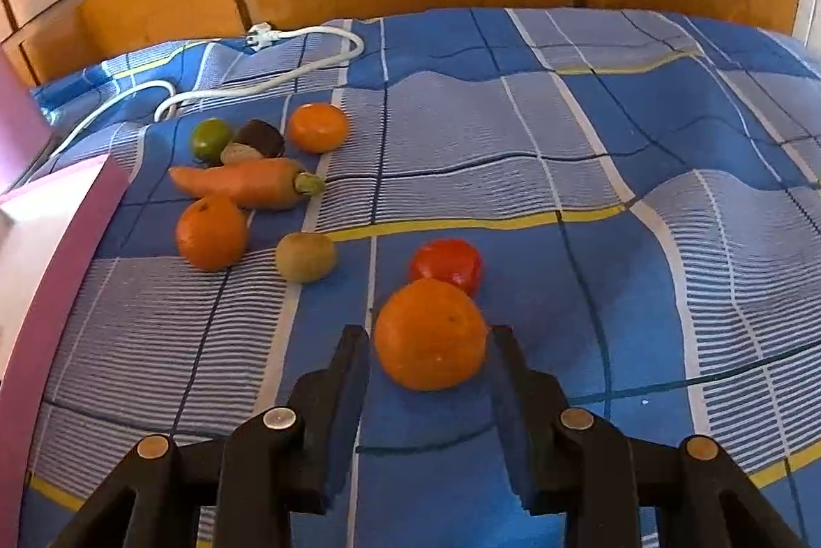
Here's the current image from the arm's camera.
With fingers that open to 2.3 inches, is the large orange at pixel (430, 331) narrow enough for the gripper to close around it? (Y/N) Y.
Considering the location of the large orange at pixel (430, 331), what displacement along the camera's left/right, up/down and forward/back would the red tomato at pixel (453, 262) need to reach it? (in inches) 0.4 left, then 0.8 down, then 1.3 back
